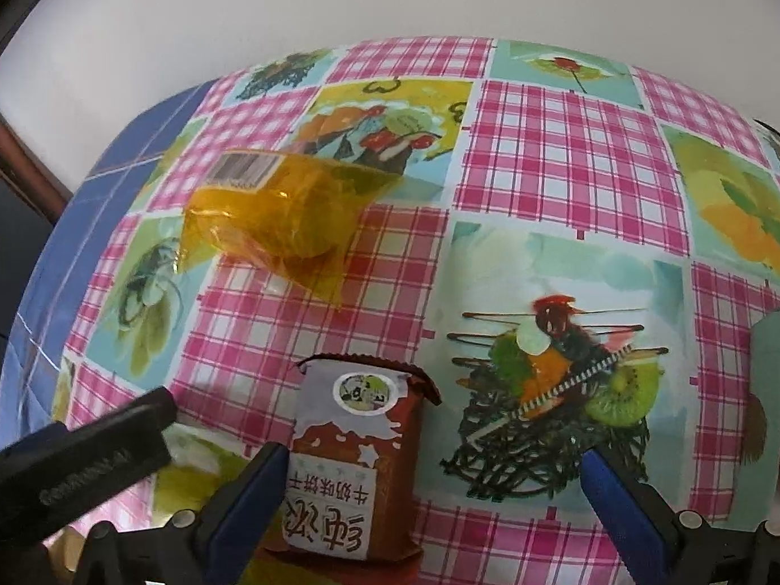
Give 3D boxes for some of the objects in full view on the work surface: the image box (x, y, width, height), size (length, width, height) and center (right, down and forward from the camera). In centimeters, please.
1. yellow plastic snack packet: [177, 149, 223, 155]; [9.5, 5.8, 4.6]; [-5.3, -3.6, 15.1] cm

